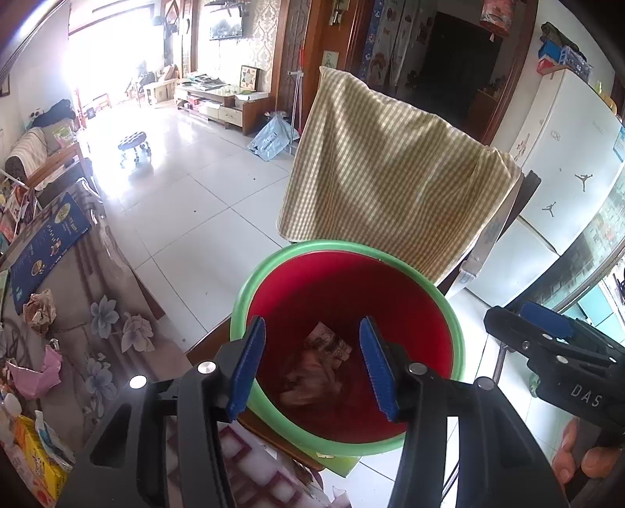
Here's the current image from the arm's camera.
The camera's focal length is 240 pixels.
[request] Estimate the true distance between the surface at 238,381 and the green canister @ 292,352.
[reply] The camera can't see the green canister from here.
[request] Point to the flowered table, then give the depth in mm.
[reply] 109,320, 228 millimetres
